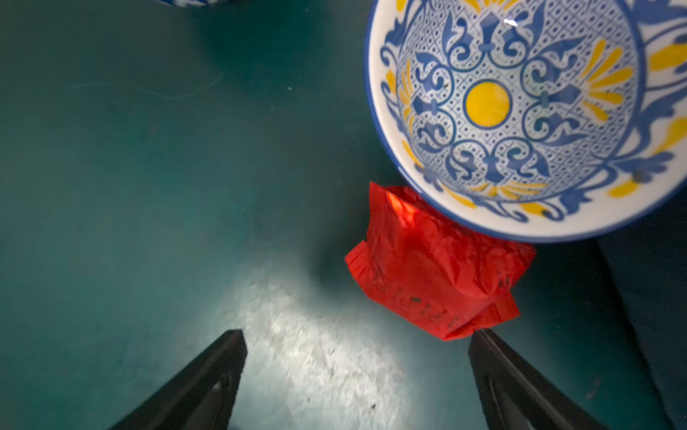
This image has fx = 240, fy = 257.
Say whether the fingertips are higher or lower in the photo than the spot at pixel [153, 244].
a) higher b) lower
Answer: b
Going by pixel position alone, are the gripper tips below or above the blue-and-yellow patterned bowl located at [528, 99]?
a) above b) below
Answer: b
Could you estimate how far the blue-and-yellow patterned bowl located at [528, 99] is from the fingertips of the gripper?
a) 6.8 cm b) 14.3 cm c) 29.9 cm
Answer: b
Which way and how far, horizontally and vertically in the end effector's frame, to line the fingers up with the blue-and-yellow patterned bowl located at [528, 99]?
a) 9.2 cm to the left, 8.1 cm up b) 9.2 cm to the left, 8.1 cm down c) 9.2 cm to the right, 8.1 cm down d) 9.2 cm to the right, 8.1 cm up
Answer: d
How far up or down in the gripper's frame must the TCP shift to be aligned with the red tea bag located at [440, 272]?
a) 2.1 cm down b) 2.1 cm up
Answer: b
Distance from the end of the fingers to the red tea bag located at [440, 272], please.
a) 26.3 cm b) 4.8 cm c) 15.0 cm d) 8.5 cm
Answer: b
